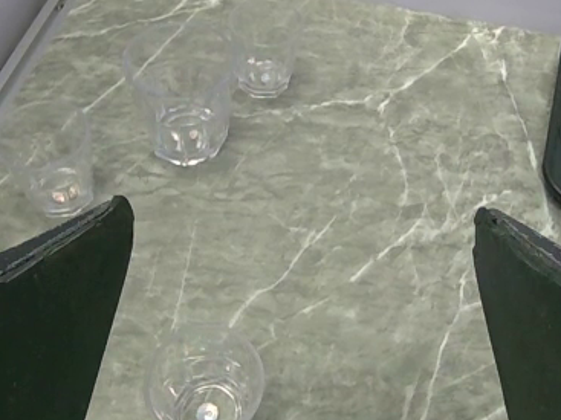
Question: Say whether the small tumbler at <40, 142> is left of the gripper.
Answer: Yes.

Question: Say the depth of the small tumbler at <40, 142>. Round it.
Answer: The depth is 49 cm.

